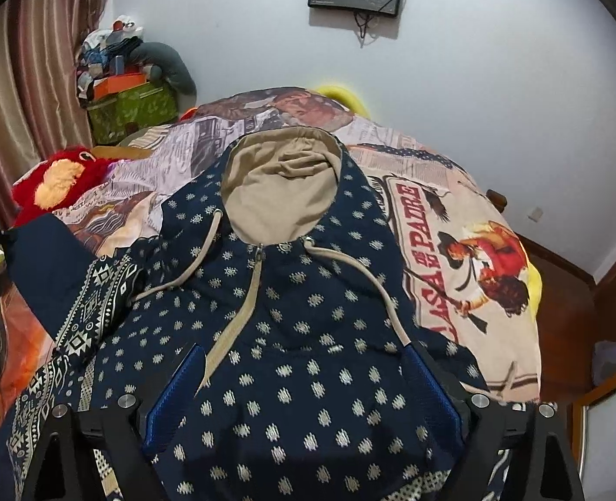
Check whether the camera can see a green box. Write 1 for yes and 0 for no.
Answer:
1
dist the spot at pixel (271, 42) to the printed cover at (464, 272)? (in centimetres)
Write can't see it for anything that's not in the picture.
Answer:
~136.6 centimetres.
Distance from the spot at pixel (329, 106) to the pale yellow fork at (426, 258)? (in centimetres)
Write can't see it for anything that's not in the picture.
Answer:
can't see it
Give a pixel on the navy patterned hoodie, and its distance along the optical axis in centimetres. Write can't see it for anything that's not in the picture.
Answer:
(299, 324), 20.6 centimetres
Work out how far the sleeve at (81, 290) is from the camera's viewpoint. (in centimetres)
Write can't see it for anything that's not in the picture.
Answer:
~25.8 centimetres.
